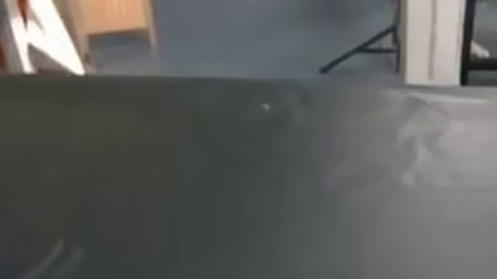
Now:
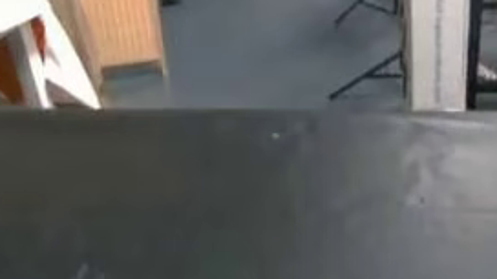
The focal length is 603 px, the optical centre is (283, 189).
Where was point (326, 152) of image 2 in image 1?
[318, 125]
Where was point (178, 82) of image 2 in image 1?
[166, 52]
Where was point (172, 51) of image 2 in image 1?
[161, 20]
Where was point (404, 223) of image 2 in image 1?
[400, 202]
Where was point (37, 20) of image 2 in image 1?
out of view
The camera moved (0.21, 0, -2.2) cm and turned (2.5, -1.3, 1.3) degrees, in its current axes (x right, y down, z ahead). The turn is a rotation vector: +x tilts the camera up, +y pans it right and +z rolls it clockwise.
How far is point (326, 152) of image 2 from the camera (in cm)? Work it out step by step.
In image 1: (318, 125)
Lens distortion: small
With the camera's turn undone = (318, 125) rotated by (-2.5, 1.3, -1.3) degrees = (330, 150)
Disparity in x = 330 - 326 = 4 px, too small to triangulate
Estimated depth ≈ 51.3 cm
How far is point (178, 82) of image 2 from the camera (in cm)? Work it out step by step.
In image 1: (166, 52)
Lens distortion: small
With the camera's turn undone = (166, 52) rotated by (-2.5, 1.3, -1.3) degrees = (178, 82)
Disparity in x = 178 - 178 = 0 px, too small to triangulate
Estimated depth ≈ 279.5 cm
